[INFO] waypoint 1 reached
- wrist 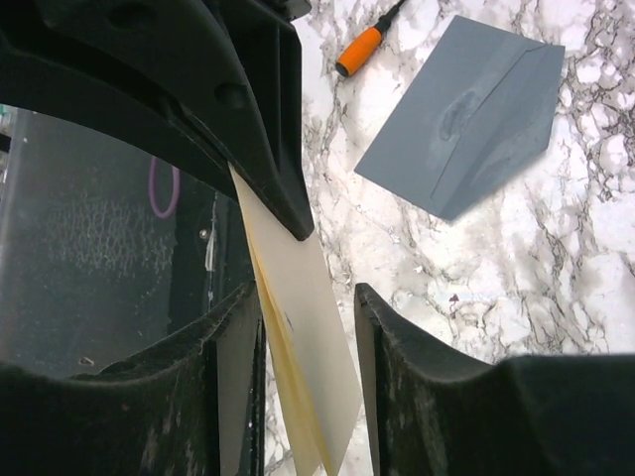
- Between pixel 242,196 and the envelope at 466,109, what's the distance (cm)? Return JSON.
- {"value_cm": 37.8}
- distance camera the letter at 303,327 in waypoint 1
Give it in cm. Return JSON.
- {"value_cm": 13.4}
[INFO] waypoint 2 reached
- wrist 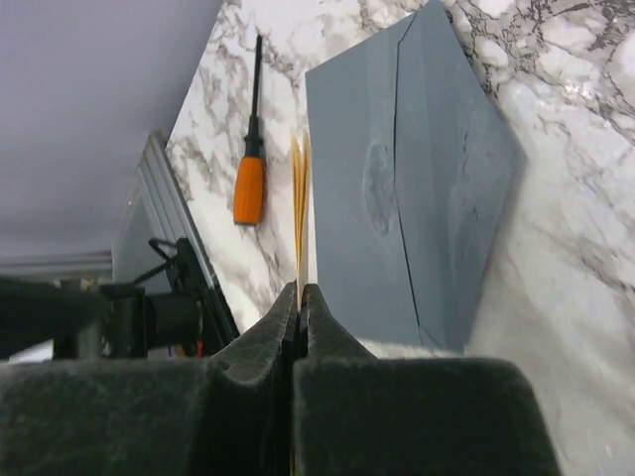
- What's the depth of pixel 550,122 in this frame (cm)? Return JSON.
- {"value_cm": 19.8}
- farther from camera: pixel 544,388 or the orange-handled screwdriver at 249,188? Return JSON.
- {"value": "orange-handled screwdriver at 249,188"}
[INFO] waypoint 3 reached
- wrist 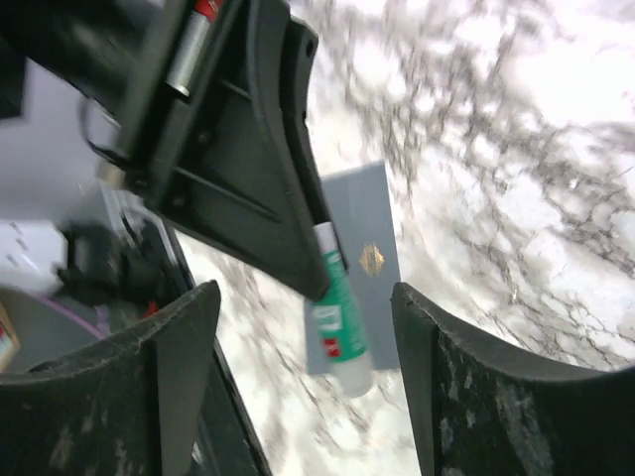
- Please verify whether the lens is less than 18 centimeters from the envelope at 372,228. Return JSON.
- {"value": false}
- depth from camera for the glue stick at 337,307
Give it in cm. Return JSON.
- {"value_cm": 16.6}
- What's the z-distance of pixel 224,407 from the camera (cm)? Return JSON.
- {"value_cm": 44.2}
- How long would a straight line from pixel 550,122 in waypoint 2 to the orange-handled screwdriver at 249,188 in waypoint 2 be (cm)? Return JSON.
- {"value_cm": 24.8}
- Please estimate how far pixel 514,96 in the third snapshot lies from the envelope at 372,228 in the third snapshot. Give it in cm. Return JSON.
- {"value_cm": 19.5}
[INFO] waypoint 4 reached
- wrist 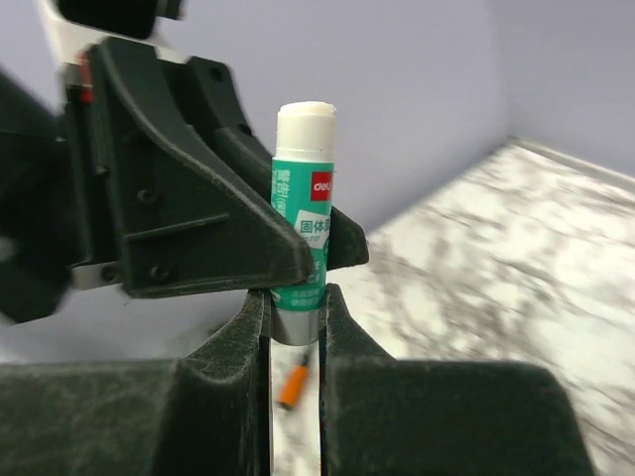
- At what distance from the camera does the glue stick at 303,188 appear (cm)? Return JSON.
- {"value_cm": 12.2}
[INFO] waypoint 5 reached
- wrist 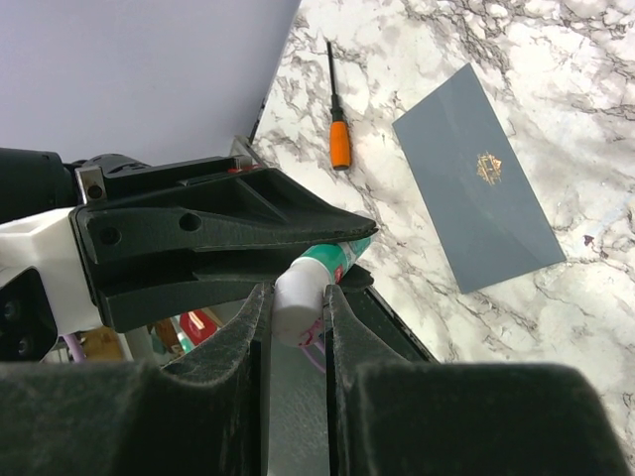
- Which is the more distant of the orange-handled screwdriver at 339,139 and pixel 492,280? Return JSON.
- {"value": "orange-handled screwdriver at 339,139"}
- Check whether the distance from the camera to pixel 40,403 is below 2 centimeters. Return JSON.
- {"value": false}
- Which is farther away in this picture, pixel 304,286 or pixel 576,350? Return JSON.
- {"value": "pixel 576,350"}
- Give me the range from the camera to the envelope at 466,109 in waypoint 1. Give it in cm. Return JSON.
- {"value_cm": 42.6}
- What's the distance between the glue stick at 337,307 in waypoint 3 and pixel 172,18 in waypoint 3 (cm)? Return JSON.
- {"value_cm": 12.9}
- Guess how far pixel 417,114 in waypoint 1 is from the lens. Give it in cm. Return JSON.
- {"value_cm": 44.5}
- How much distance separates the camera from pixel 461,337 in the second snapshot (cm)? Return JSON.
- {"value_cm": 23.4}
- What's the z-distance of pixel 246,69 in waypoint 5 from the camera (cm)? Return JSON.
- {"value_cm": 66.8}
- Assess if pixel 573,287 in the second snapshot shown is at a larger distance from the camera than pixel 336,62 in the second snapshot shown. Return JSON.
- {"value": false}
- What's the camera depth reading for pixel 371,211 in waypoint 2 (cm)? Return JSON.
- {"value_cm": 28.2}
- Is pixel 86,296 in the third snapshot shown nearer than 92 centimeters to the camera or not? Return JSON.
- {"value": true}
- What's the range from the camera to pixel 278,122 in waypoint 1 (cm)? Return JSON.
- {"value_cm": 13.4}
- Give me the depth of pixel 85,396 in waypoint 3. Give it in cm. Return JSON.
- {"value_cm": 6.3}
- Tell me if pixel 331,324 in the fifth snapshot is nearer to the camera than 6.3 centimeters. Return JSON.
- {"value": false}
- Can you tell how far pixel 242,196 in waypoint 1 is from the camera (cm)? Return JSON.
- {"value_cm": 12.4}
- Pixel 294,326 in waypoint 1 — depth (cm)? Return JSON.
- {"value_cm": 12.7}
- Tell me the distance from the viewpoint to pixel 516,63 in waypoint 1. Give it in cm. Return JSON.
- {"value_cm": 41.9}
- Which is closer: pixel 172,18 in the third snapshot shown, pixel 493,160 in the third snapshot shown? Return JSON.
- {"value": "pixel 172,18 in the third snapshot shown"}
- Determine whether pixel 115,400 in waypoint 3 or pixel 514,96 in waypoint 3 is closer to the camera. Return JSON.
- {"value": "pixel 115,400 in waypoint 3"}
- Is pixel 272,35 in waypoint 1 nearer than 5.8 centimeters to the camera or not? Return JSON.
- {"value": false}
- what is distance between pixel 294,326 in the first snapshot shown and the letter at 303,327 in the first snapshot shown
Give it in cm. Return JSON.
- {"value_cm": 0.7}
